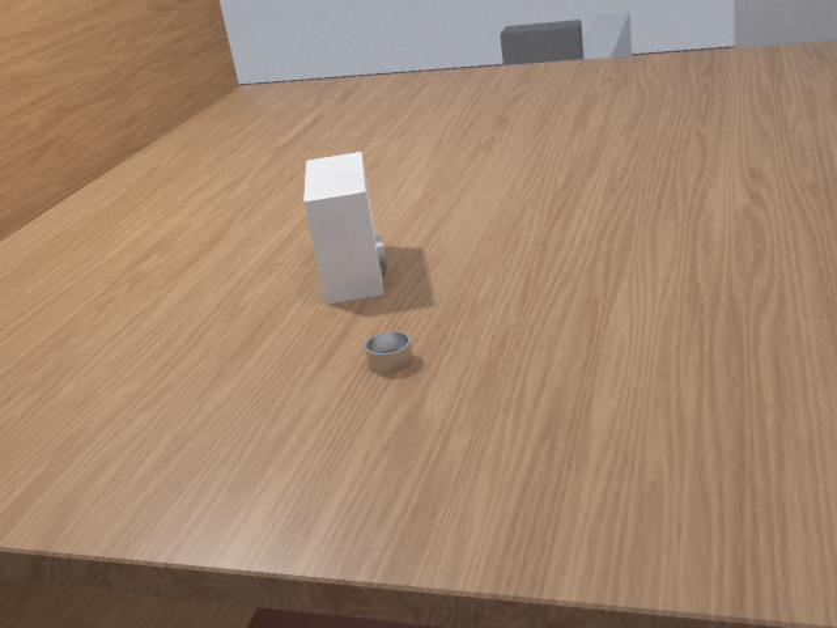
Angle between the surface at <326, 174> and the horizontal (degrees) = 0
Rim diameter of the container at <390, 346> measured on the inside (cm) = 3.4
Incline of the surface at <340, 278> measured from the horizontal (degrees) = 90
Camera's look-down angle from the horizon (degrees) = 27
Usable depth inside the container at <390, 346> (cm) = 1.6
